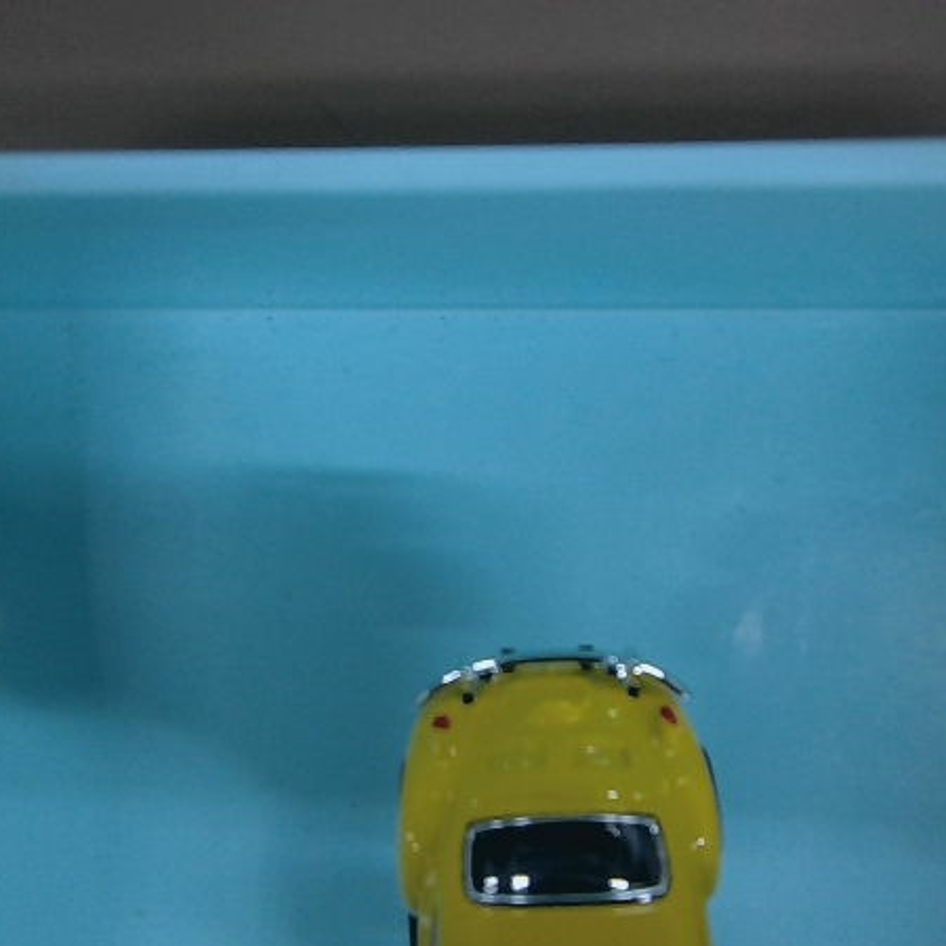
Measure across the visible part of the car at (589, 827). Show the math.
True span: about 4.3 cm
Endpoints: (400, 827), (720, 827)
Apparent span = 720 - 400 = 320 px
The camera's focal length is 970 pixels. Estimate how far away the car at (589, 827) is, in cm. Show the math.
Distance from the camera = focal length * true span / apparent span = 970 * 4.3 / 320 = 13.0 cm
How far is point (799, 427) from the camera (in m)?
0.190
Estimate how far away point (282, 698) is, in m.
0.207
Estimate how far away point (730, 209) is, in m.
0.114
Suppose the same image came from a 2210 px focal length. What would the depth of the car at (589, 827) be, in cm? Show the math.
Distance from the camera = focal length * true span / apparent span = 2210 * 4.3 / 320 = 29.7 cm
